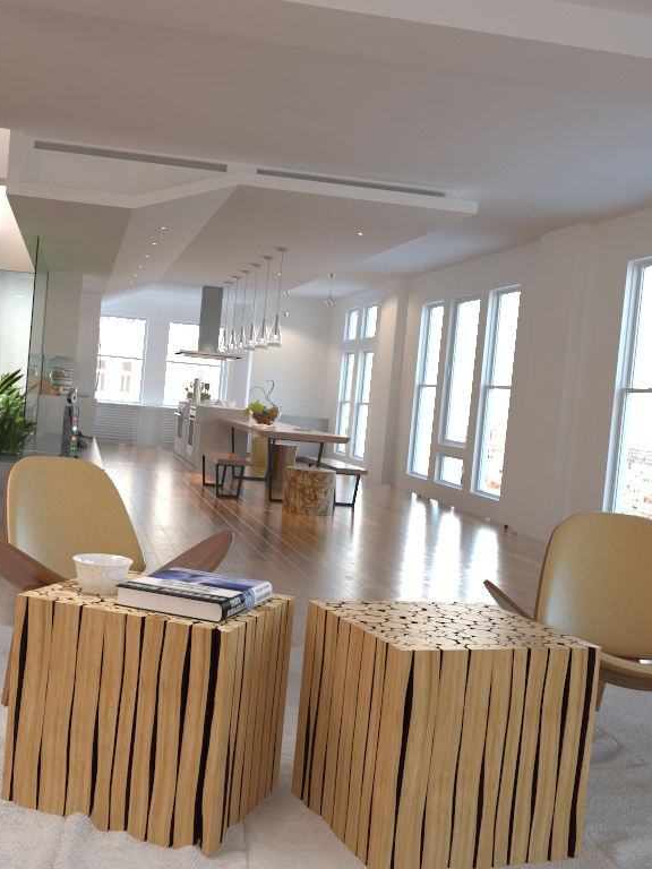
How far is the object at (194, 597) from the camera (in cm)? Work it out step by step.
Opposite edges: (122, 582), (258, 604)
True size ≈ 34.4 cm
Size in pixels = √((258 − 122)² + (604 − 582)²) = 138 px
Focal length ≈ 1000 px
Depth = focal length × true size / size in pixels = 1000 × 34.4 / 138 = 249.3 cm
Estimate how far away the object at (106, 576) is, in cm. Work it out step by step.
Opposite edges: (74, 562), (133, 562)
True size ≈ 14.8 cm
Size in pixels = 133 − 74 = 59 px
Depth = focal length × true size / size in pixels = 1000 × 14.8 / 59 = 250.8 cm
